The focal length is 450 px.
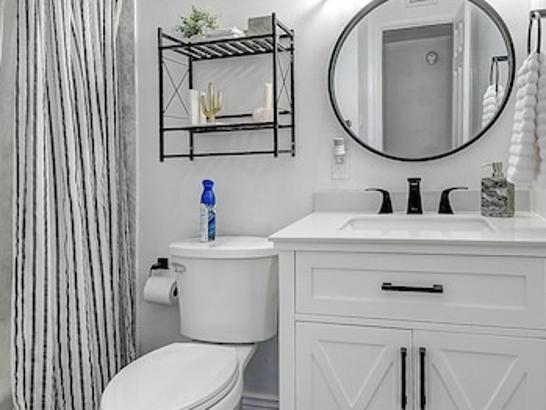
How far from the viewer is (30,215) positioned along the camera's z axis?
5.25 feet

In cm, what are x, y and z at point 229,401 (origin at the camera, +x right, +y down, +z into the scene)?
(-12, 57, 138)

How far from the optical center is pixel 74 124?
1.72 meters

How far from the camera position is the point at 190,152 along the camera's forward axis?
207 centimetres

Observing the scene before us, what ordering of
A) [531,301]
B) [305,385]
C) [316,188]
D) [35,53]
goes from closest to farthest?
1. [531,301]
2. [305,385]
3. [35,53]
4. [316,188]

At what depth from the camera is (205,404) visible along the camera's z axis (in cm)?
130

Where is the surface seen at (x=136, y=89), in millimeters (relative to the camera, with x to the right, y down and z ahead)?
(-639, -552, 2121)

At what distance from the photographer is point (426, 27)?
168 centimetres

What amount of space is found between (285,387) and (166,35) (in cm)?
152

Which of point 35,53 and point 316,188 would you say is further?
point 316,188

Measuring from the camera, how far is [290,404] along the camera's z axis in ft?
4.41

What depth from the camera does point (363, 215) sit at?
5.67 feet

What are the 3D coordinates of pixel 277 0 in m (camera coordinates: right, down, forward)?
(0.02, -0.89, 1.87)

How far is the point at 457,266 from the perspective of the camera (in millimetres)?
1173

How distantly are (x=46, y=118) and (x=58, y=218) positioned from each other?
0.36 meters

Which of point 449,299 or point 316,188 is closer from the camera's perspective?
point 449,299

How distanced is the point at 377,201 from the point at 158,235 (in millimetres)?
1042

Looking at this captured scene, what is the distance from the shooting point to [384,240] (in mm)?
1212

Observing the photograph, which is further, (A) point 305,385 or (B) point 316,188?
(B) point 316,188

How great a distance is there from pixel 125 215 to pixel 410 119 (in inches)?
52.0

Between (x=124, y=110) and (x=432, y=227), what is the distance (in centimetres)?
149

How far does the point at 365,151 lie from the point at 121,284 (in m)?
1.21

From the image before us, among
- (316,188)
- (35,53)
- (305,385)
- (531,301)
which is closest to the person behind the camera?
(531,301)
